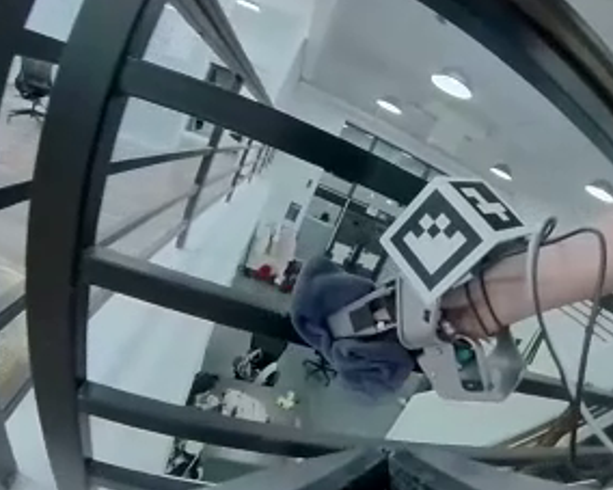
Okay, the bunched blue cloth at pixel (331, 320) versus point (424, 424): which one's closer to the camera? bunched blue cloth at pixel (331, 320)
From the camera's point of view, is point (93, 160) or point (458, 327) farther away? point (93, 160)
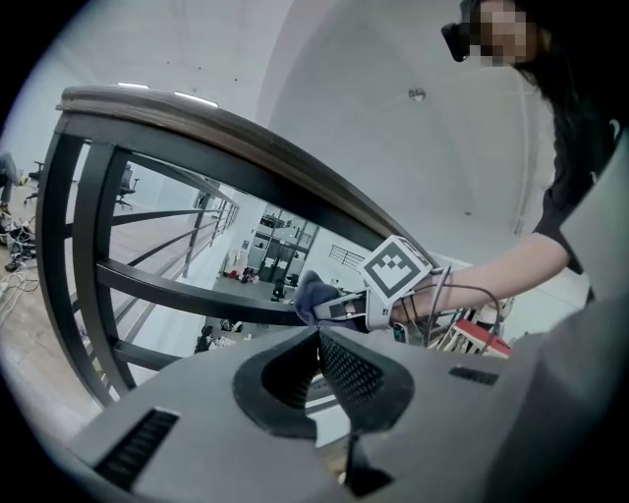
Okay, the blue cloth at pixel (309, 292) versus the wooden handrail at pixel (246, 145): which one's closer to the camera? wooden handrail
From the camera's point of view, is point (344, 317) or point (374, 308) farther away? point (344, 317)
